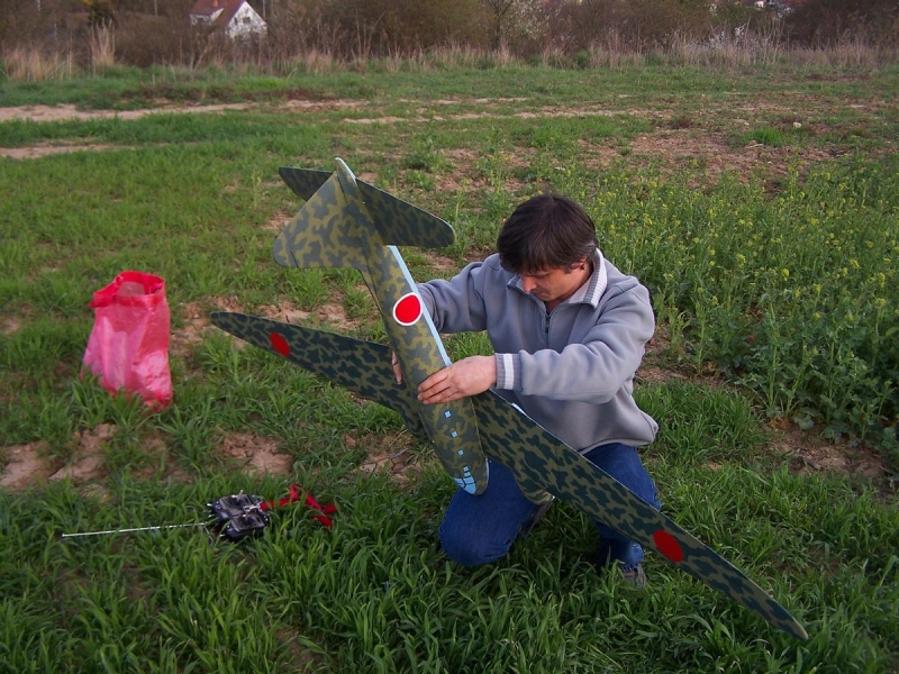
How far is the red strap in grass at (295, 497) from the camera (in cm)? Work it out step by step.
Endpoints: (261, 503), (332, 524)
Actual size ≈ 28.6 cm
Size in pixels = √((332 - 261)² + (524 - 503)²) = 74 px
Focal length ≈ 760 px
Depth = focal length × actual size / size in pixels = 760 × 28.6 / 74 = 293.7 cm
